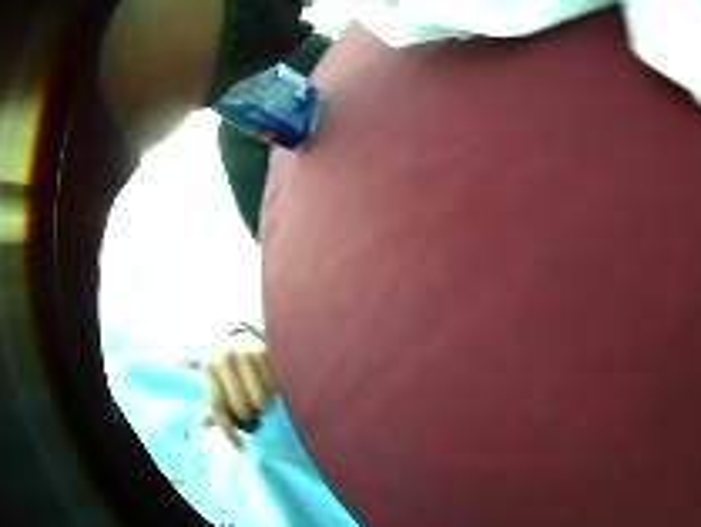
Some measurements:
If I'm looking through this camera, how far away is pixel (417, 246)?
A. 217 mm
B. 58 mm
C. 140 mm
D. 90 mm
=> C
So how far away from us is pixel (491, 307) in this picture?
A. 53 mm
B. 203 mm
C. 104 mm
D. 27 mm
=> C
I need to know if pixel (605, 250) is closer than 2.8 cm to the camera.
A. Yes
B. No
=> B
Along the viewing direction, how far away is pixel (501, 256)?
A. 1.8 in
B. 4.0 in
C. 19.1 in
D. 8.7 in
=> B
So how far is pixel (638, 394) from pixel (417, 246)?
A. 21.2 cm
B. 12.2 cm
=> B
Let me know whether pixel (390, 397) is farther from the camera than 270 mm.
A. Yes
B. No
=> B
